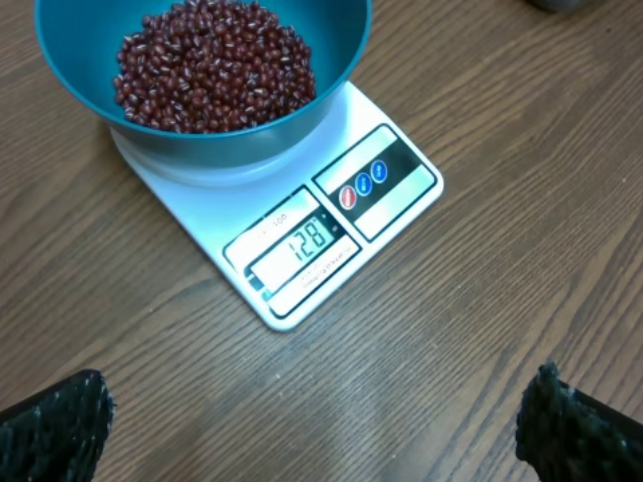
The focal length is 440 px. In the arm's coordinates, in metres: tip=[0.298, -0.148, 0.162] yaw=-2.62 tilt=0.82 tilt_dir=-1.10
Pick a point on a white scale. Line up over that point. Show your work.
White scale: pixel (292, 216)
Going straight down, the gripper lands at: (304, 403)
Offset right in the picture: about -0.011 m
Offset up in the picture: about 0.110 m
Picture right, in the arm's axes = (cos(yaw), sin(yaw)) = (cos(-2.62), sin(-2.62)) = (-0.867, -0.498)
Picture up, in the arm's axes = (-sin(yaw), cos(yaw)) = (0.498, -0.867)
Move = offset right * picture right + offset up * picture up = -0.011 * (-0.867, -0.498) + 0.110 * (0.498, -0.867) = (0.064, -0.090) m
New position = tip + move = (0.298, -0.148) + (0.064, -0.090) = (0.362, -0.238) m
Distance to move = sqrt(0.064^2 + (-0.090)^2) = 0.110 m
Already lined up (within 0.02 m)? 0.110 >= 0.02, so no
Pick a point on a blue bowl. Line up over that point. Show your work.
Blue bowl: pixel (82, 26)
Going straight down, the gripper lands at: (304, 403)
Offset right in the picture: about -0.130 m
Offset up in the picture: about 0.195 m
Picture right, in the arm's axes = (cos(yaw), sin(yaw)) = (cos(-2.62), sin(-2.62)) = (-0.867, -0.498)
Picture up, in the arm's axes = (-sin(yaw), cos(yaw)) = (0.498, -0.867)
Move = offset right * picture right + offset up * picture up = -0.130 * (-0.867, -0.498) + 0.195 * (0.498, -0.867) = (0.210, -0.104) m
New position = tip + move = (0.298, -0.148) + (0.210, -0.104) = (0.508, -0.252) m
Distance to move = sqrt(0.210^2 + (-0.104)^2) = 0.234 m
Already lined up (within 0.02 m)? 0.234 >= 0.02, so no
